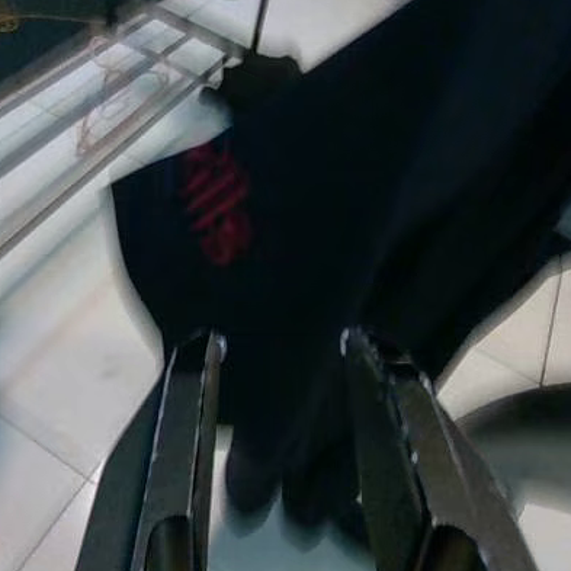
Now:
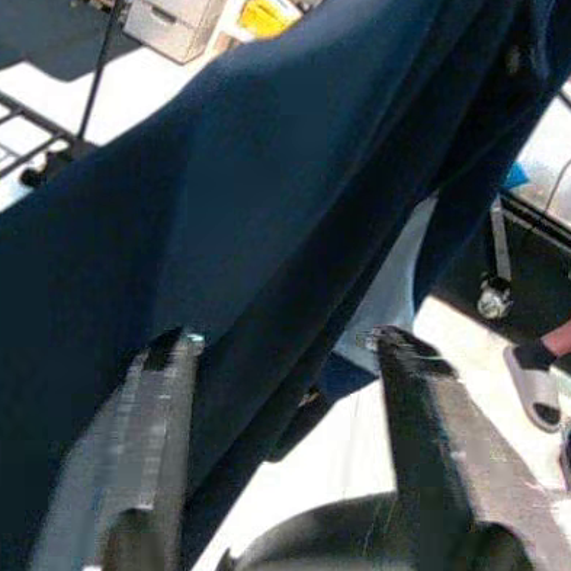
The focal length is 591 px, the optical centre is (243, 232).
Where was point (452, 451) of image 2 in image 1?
on the gripper
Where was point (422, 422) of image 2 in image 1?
on the gripper
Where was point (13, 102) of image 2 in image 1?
[188, 24]
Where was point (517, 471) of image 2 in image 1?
on the gripper
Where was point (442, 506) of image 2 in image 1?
on the gripper
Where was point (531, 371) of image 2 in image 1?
out of view
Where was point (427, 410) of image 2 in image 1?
on the gripper
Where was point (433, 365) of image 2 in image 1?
on the gripper
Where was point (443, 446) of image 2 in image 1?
on the gripper
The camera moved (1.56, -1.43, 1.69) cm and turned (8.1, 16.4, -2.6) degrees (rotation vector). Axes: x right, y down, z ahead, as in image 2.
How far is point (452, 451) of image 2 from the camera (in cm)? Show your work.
In image 1: it moves with the camera, so can't triangulate
Estimated depth ≈ 7.5 cm
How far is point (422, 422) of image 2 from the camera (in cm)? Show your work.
In image 1: it moves with the camera, so can't triangulate
Estimated depth ≈ 8.3 cm
